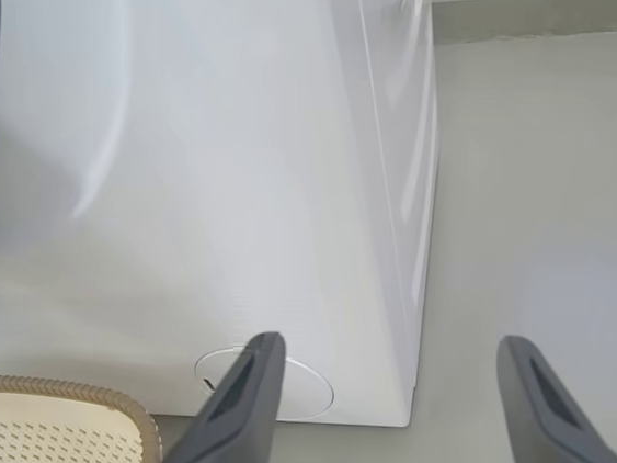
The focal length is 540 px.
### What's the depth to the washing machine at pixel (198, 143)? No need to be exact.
246 mm

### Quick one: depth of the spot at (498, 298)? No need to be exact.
482 mm

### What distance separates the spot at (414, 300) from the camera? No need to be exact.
416 mm

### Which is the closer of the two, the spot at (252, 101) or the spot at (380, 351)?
The spot at (252, 101)

